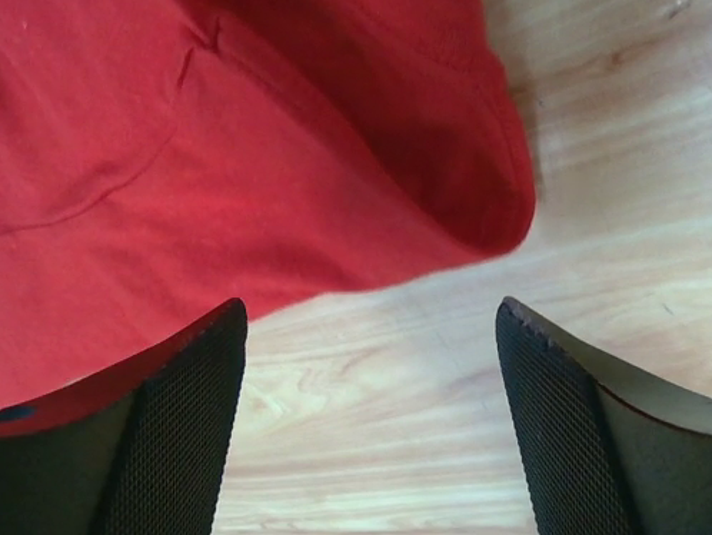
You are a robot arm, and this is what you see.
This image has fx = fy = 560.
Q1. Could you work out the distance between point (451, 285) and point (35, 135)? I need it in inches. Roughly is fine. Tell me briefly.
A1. That's roughly 6 in.

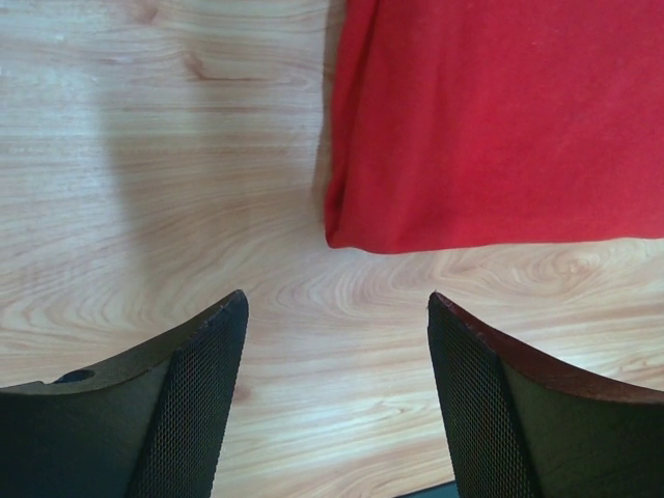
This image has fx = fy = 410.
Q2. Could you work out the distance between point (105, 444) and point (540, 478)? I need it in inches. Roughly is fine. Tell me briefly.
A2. That's roughly 3 in.

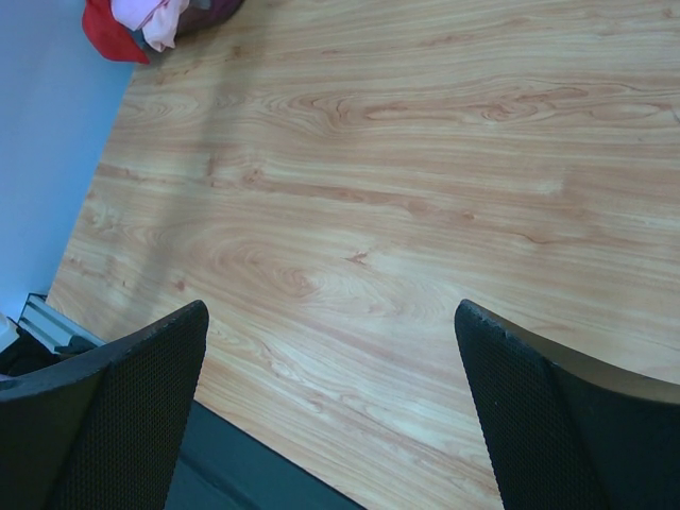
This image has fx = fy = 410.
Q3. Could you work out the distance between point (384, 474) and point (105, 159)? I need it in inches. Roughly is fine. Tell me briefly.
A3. That's roughly 28 in.

